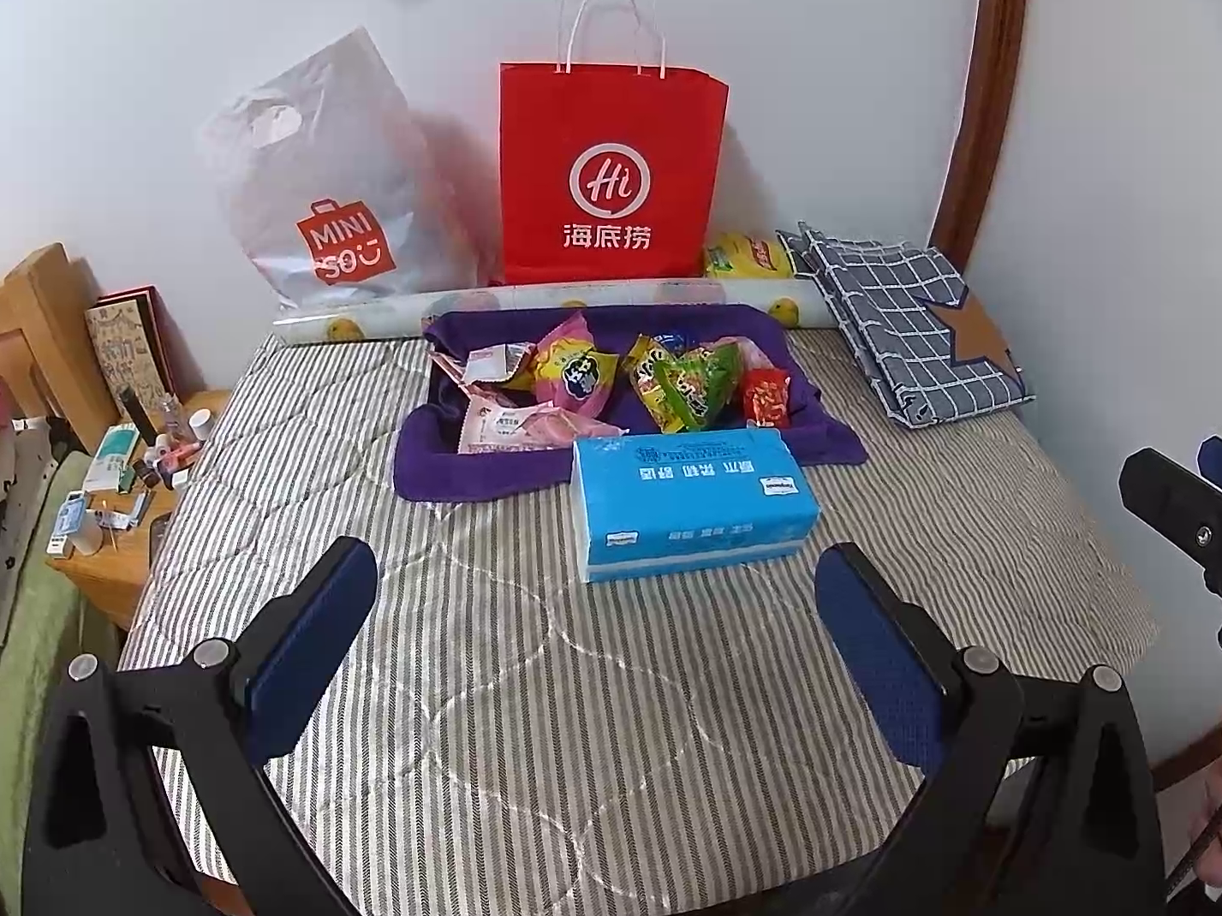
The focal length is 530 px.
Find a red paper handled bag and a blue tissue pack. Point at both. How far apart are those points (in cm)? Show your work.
Red paper handled bag: at (607, 149), depth: about 49.8 cm
Blue tissue pack: at (712, 497), depth: about 32.3 cm
Gap across the image: about 32.2 cm
Depth gap = 49.8 - 32.3 = 17.5 cm
Straight-line distance = sqrt(gap across the image^2 + depth gap^2) = sqrt(32.2^2 + 17.5^2) = 36.6 cm
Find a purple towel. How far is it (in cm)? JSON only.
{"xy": [431, 470], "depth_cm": 36.8}
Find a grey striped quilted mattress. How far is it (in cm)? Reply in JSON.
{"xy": [521, 745], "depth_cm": 24.6}
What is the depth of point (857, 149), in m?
0.630
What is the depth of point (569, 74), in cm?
44.1
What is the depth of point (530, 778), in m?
0.230
